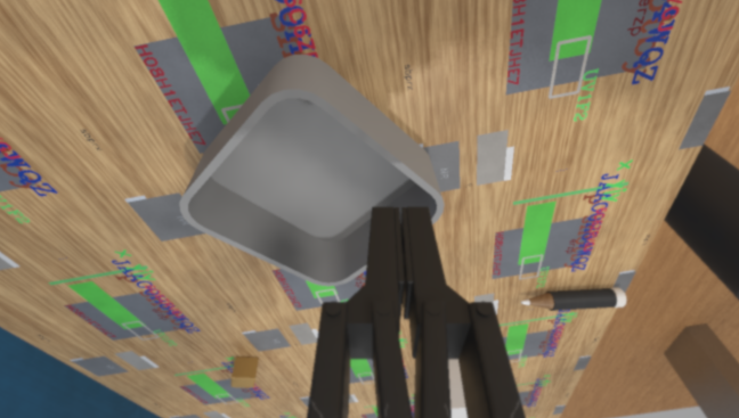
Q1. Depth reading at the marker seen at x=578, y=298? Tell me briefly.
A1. Seen from the camera, the marker seen at x=578, y=298 lies at a depth of 14 inches.

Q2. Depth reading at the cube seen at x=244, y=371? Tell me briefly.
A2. Seen from the camera, the cube seen at x=244, y=371 lies at a depth of 16 inches.

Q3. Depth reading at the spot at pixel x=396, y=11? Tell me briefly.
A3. Seen from the camera, the spot at pixel x=396, y=11 lies at a depth of 7 inches.

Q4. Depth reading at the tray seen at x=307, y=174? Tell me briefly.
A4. Seen from the camera, the tray seen at x=307, y=174 lies at a depth of 9 inches.

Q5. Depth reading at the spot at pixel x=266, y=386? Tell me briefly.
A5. Seen from the camera, the spot at pixel x=266, y=386 lies at a depth of 19 inches.

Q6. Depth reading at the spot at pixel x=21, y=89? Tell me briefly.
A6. Seen from the camera, the spot at pixel x=21, y=89 lies at a depth of 8 inches.

